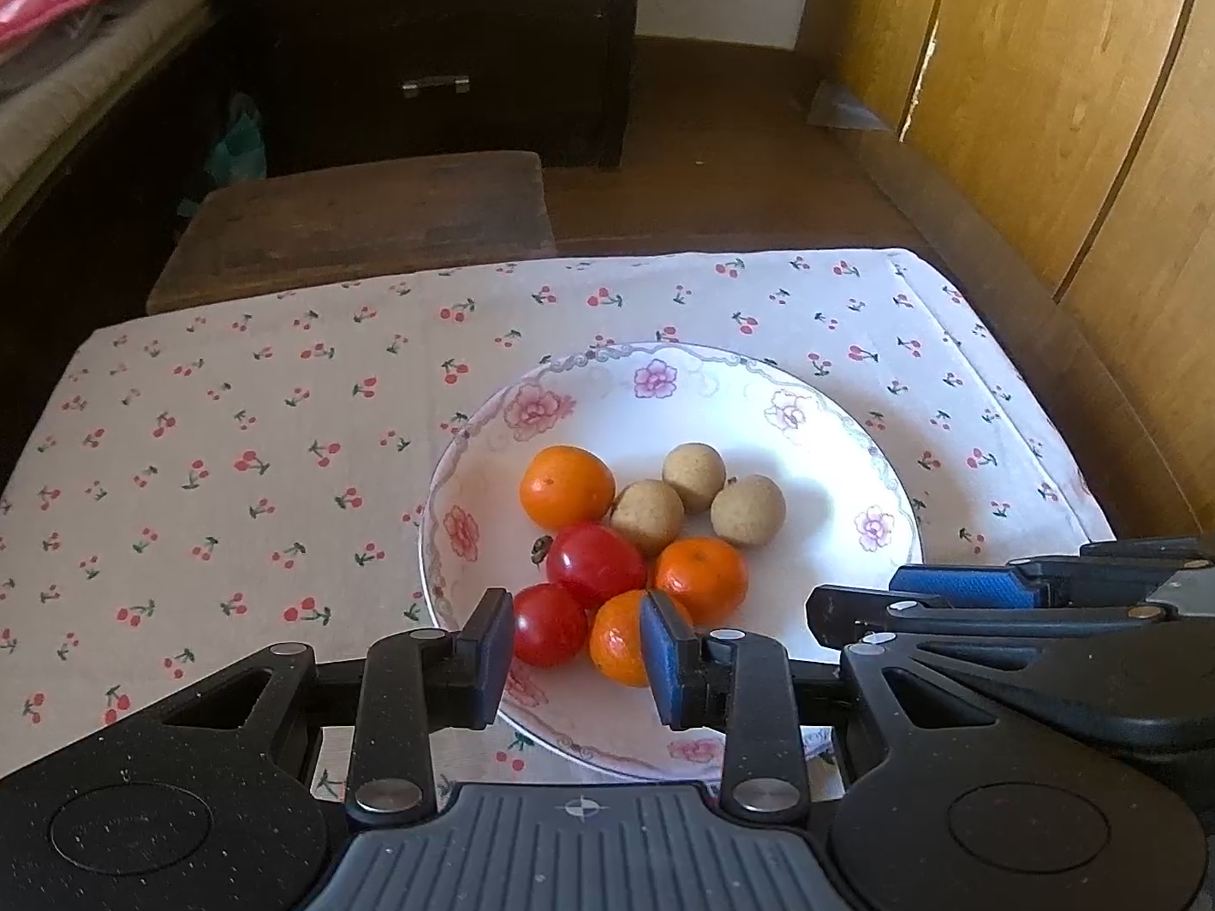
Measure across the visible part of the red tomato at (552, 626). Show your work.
True size ≈ 2.8 cm
Edges: (552, 583), (552, 667)
Apparent size = 667 − 583 = 84 px
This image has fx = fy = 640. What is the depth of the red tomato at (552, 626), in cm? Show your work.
Distance from the camera = focal length × true size / apparent size = 640 × 2.8 / 84 = 21.3 cm
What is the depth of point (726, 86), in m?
1.19
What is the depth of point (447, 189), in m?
0.43
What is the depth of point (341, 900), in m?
0.04
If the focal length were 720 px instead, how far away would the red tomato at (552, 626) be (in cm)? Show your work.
Distance from the camera = focal length × true size / apparent size = 720 × 2.8 / 84 = 24.0 cm
